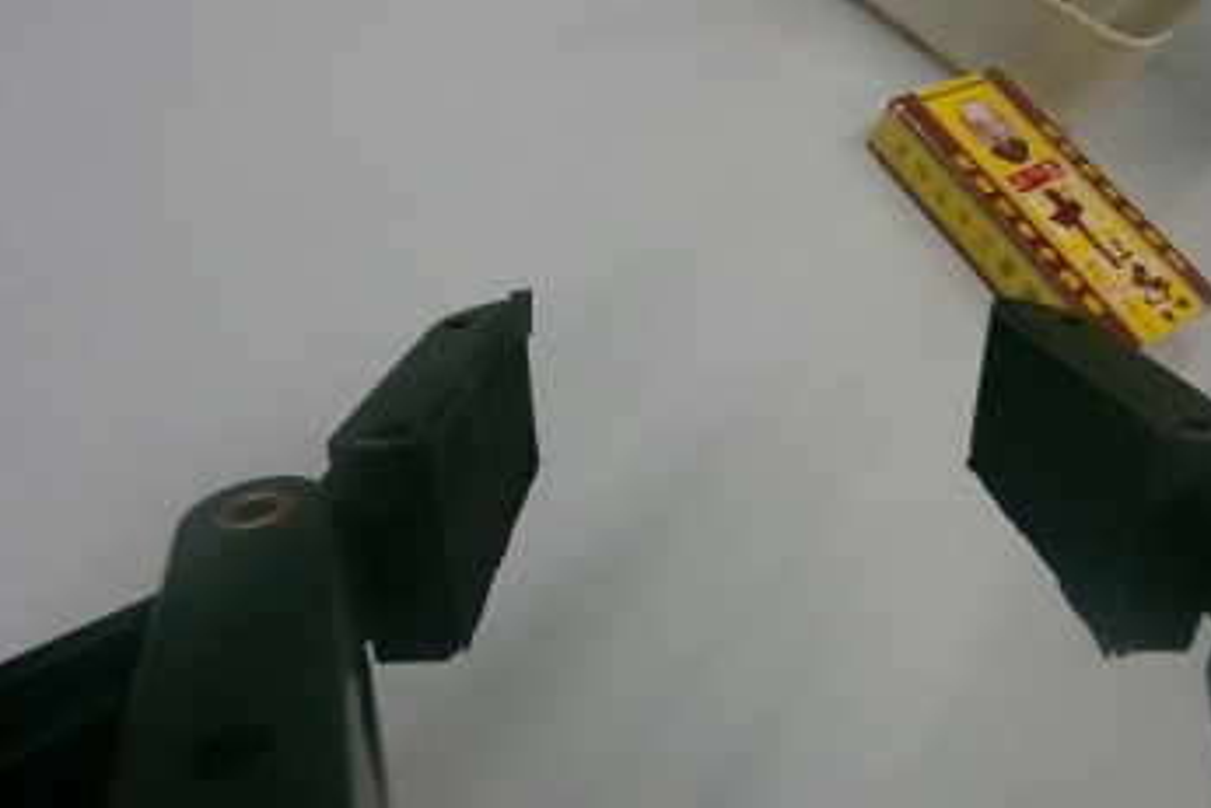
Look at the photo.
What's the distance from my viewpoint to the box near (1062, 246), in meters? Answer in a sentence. Measured from the camera, the box near (1062, 246) is 0.250 meters away.
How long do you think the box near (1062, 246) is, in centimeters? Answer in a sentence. Along its longest axis, the box near (1062, 246) measures 11.7 centimeters.
